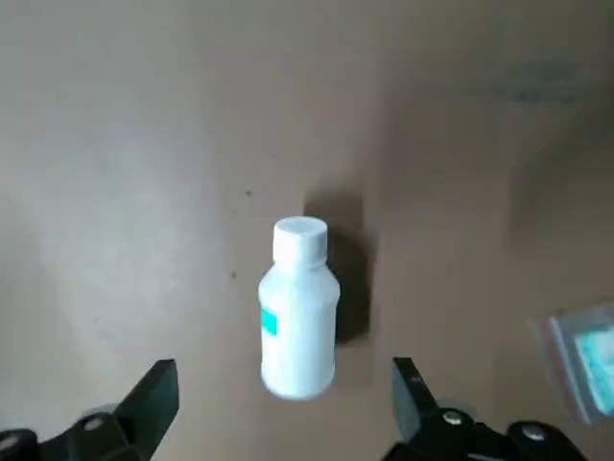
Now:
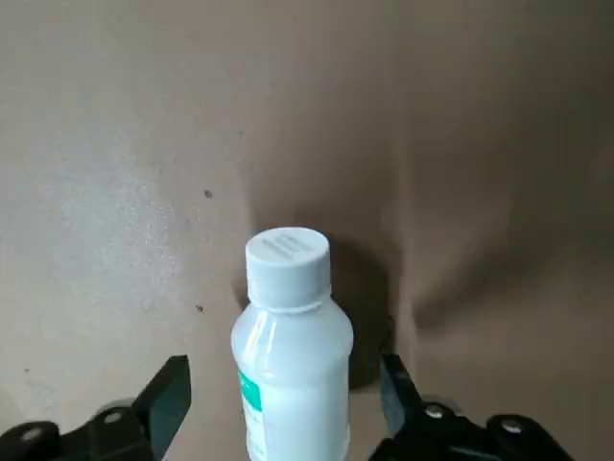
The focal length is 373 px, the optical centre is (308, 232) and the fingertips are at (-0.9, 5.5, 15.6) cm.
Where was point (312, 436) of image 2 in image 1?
[307, 357]
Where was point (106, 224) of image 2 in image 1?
[173, 208]
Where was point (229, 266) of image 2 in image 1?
[258, 244]
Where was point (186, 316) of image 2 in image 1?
[223, 280]
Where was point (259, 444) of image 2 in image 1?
[271, 363]
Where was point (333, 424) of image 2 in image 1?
[322, 351]
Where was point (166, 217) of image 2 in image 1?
[216, 206]
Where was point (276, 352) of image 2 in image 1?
[287, 295]
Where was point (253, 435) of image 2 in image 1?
[267, 357]
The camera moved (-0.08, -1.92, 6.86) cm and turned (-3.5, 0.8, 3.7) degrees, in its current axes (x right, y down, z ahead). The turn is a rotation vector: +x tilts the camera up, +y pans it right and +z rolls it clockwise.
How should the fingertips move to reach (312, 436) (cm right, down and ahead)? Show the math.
Same point in image 1: (307, 357)
Lens distortion: small
Without the rotation = (307, 357) rotated by (3.5, -0.8, -3.7) degrees = (309, 332)
Disparity in y = 332 - 436 = -104 px
Pixels from centre = 332 - 232 = 100 px
Depth = (focal length * move down - pixels from centre * move ahead) / disparity = (373 * (-1.92) - 100 * 6.86) / (-104) = (-716.16 - 686) / (-104) = -1402.16 / (-104) = 13.5 cm
Right of the camera = (x - centre x) * depth / focal length = (312 - 308) * 13.5 / 373 = 0.1 cm
Down from the camera = (y - centre y) * depth / focal length = (436 - 232) * 13.5 / 373 = 7.4 cm
From the fingertips = (right, down, depth) - fingertips = (0.1, 7.4, 13.5) - (-0.9, 5.5, 15.6) = (1.0, 1.9, -2.1) cm
Between the fingers? maybe
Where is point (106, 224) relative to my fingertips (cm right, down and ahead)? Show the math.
Same point in image 1: (173, 208)
Lens distortion: small
Without the rotation = (173, 208) rotated by (3.5, -0.8, -3.7) degrees = (164, 194)
Disparity in x = 164 - 106 = 58 px
Pixels from centre = 164 - 308 = -144 px
Depth = (focal length * move right - pixels from centre * move ahead) / disparity = (373 * (-0.08) - (-144) * 6.86) / 58 = (-29.84 - (-987.84)) / 58 = 958 / 58 = 16.5 cm
Right of the camera = (x - centre x) * depth / focal length = (106 - 308) * 16.5 / 373 = -8.9 cm
Down from the camera = (y - centre y) * depth / focal length = (224 - 232) * 16.5 / 373 = -0.4 cm
From the fingertips = (right, down, depth) - fingertips = (-8.9, -0.4, 16.5) - (-0.9, 5.5, 15.6) = (-8.0, -5.9, 0.9) cm
Between the fingers? no
